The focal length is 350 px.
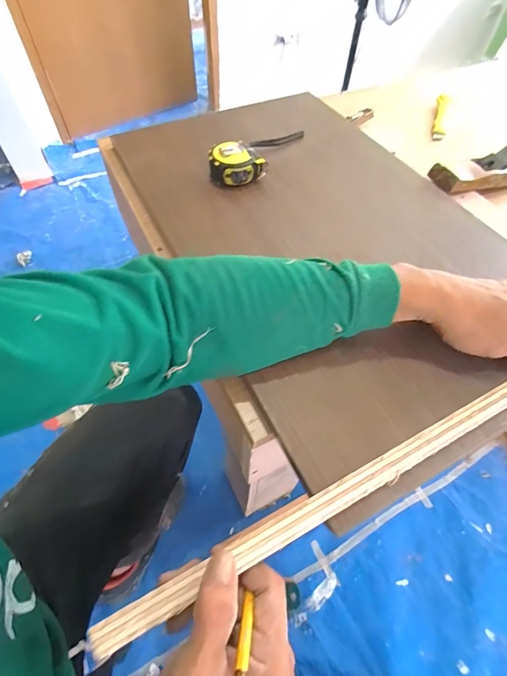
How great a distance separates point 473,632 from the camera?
742mm

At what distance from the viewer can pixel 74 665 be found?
410 mm

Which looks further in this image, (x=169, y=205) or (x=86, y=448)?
(x=169, y=205)

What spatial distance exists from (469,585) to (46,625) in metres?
0.842

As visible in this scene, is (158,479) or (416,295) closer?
(416,295)

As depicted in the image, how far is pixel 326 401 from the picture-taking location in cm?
33.1

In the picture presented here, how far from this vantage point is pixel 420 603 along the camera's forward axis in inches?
29.96

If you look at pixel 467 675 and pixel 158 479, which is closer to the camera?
pixel 158 479

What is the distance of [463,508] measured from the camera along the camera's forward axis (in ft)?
2.888

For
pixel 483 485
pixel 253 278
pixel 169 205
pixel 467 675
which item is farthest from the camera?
pixel 483 485

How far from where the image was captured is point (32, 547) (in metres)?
0.434

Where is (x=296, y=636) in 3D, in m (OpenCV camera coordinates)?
(0.089, 0.621, 0.731)

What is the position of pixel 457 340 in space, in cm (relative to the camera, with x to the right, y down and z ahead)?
(19.2, 0.2, 32.9)

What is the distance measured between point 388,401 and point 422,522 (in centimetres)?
72.2

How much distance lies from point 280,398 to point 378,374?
0.100 m

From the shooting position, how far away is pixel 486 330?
31.3 cm

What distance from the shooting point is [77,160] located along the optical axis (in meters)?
1.681

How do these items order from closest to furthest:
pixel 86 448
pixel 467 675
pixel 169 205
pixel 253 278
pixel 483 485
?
1. pixel 253 278
2. pixel 86 448
3. pixel 169 205
4. pixel 467 675
5. pixel 483 485

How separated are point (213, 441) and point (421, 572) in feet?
1.848

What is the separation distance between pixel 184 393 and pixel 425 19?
2.104 metres

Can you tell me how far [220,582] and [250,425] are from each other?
13.2 cm

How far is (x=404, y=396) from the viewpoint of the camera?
33.0cm

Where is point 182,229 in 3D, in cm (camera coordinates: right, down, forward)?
(-10.9, -16.5, 53.5)
